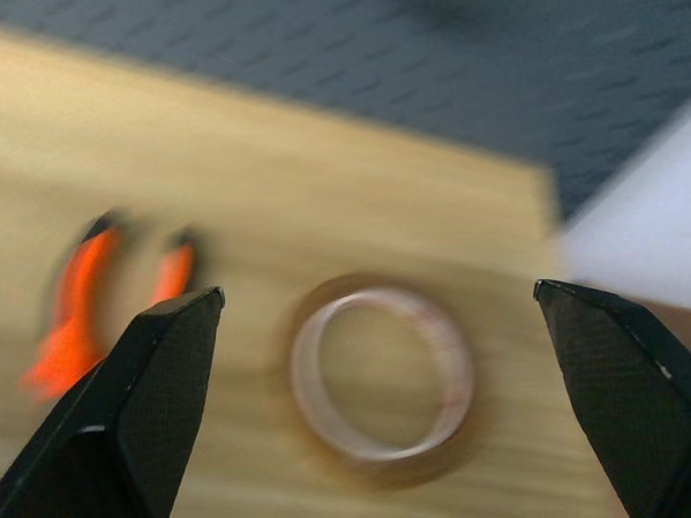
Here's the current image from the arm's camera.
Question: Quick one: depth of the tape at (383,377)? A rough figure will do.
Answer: The tape at (383,377) is at a depth of 23 cm.

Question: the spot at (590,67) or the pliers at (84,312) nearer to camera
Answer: Of the spot at (590,67) and the pliers at (84,312), the shallower in depth is the pliers at (84,312).

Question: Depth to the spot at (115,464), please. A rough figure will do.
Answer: The scene depth at the spot at (115,464) is 6 cm.

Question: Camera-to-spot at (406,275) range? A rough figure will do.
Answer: The distance from the camera to the spot at (406,275) is 27 cm.

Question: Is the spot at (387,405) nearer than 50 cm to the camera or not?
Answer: Yes.

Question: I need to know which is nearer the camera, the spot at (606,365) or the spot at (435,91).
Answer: For the spot at (606,365) versus the spot at (435,91), closer to the camera is the spot at (606,365).

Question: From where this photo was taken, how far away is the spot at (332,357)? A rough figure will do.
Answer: In this image, the depth of the spot at (332,357) is roughly 23 cm.

